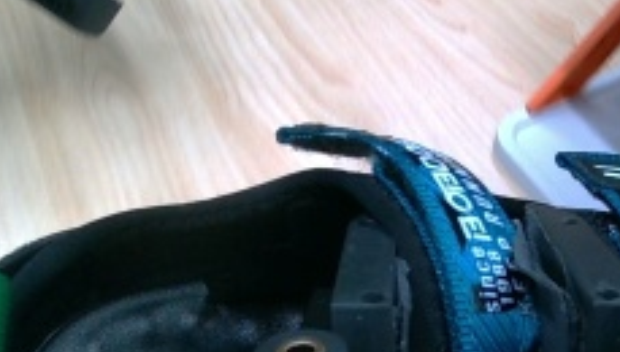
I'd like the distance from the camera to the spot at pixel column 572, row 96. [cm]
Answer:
33.7
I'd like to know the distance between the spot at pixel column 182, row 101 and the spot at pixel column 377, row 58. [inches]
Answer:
4.8
